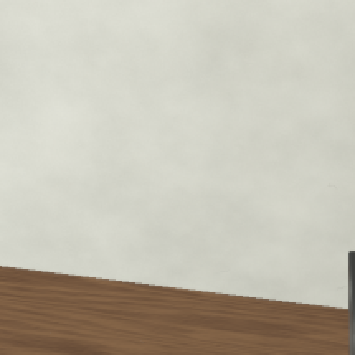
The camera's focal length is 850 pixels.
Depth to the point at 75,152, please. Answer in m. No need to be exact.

It's about 0.48 metres away.

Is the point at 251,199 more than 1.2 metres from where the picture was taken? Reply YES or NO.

NO

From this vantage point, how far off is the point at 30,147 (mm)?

Approximately 481 millimetres.

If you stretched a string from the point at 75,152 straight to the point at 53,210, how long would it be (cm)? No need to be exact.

I'd say 5 centimetres.

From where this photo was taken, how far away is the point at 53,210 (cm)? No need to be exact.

It's roughly 51 centimetres from the lens.

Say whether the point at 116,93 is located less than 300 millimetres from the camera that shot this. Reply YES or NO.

NO

